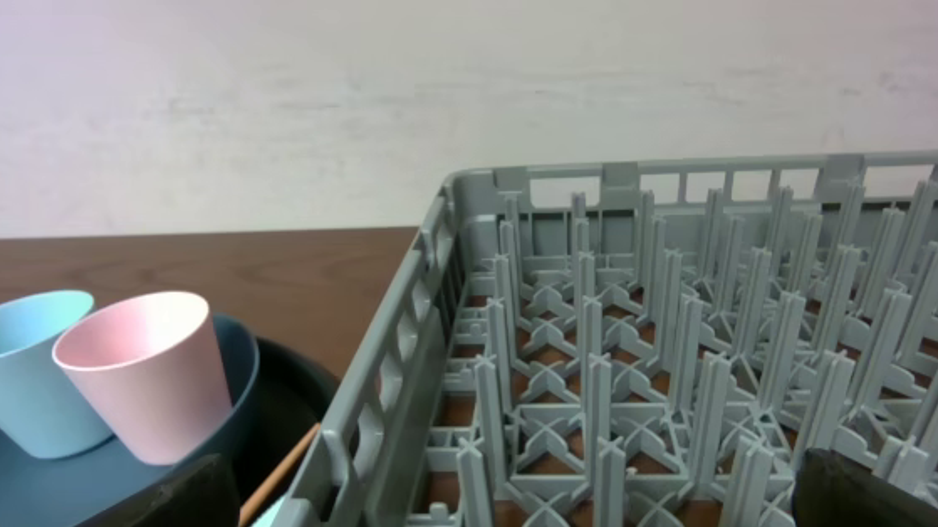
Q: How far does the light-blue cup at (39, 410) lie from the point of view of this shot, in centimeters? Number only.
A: 30.8
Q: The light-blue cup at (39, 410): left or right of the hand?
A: left
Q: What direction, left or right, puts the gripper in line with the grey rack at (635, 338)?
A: right
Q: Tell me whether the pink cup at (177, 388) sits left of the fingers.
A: yes
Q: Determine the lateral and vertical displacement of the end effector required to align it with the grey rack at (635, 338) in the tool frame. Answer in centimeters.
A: right by 8.1 / down by 11.3
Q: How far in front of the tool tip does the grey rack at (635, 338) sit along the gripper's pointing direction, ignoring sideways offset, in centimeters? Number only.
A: 26.6
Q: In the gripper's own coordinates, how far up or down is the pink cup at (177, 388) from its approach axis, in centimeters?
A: down by 9.1
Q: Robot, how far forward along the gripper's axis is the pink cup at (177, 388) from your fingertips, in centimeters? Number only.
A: 16.8
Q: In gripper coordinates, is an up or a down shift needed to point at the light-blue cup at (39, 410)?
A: down
